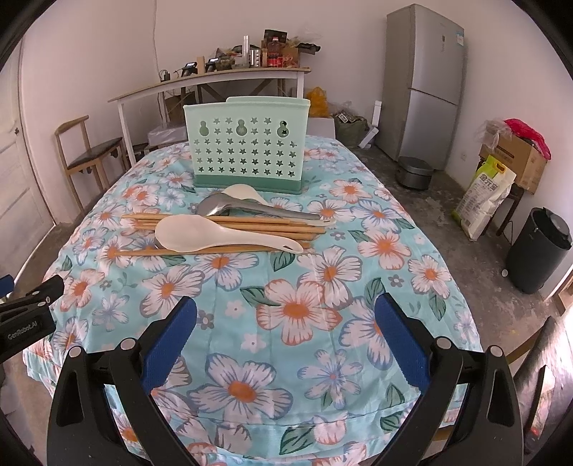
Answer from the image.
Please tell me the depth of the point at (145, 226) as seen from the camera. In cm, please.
It's roughly 25.4 cm from the lens.
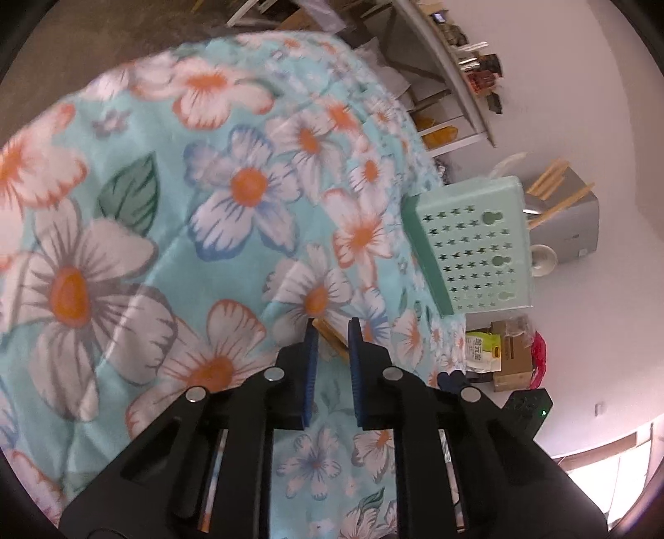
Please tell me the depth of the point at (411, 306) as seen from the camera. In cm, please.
It's roughly 23.9 cm from the lens.
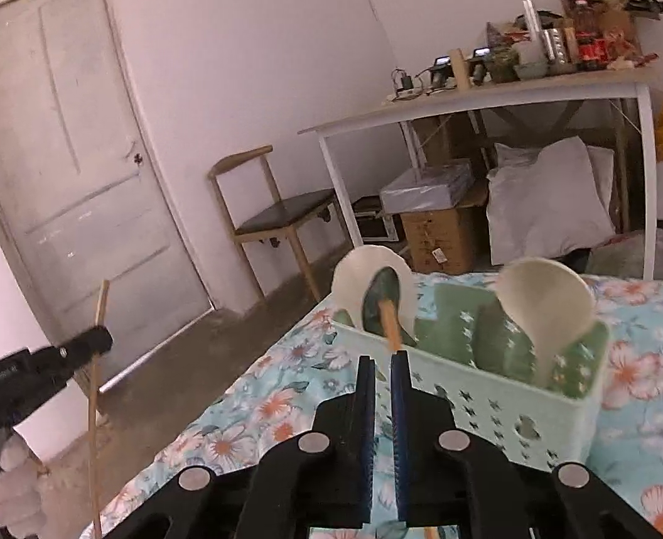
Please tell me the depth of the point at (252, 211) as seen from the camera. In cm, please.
It's roughly 186.2 cm from the lens.
